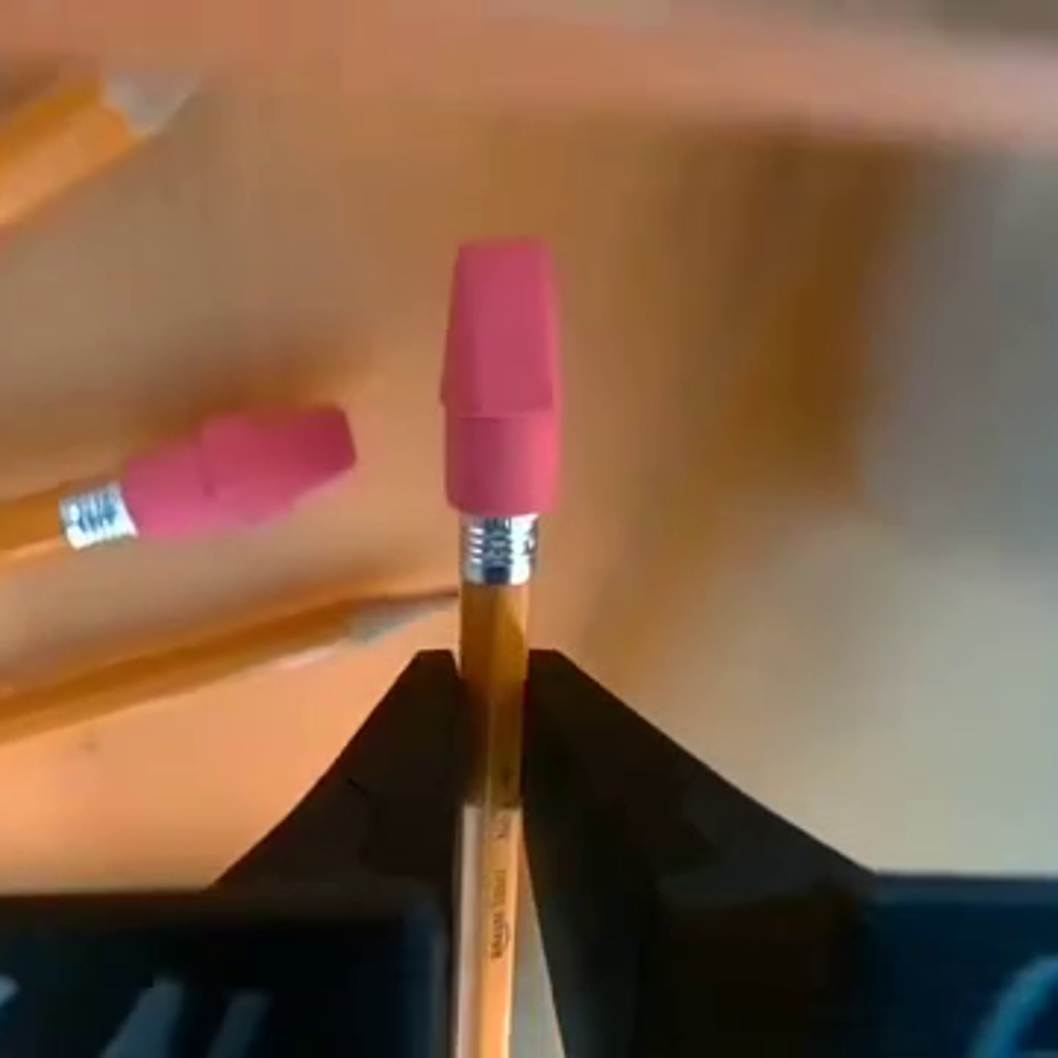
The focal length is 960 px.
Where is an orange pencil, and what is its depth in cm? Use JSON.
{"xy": [216, 483], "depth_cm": 10.0}
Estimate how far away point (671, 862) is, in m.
0.062
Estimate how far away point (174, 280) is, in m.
0.096
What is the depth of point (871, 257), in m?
0.101
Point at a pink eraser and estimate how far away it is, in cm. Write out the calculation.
Position in the image: (501, 321)
Edges: (501, 242), (501, 515)
Size in the image = 515 - 242 = 273 px
Actual size ≈ 2.4 cm
Distance = focal length · actual size / size in the image = 960 · 2.4 / 273 = 8.4 cm
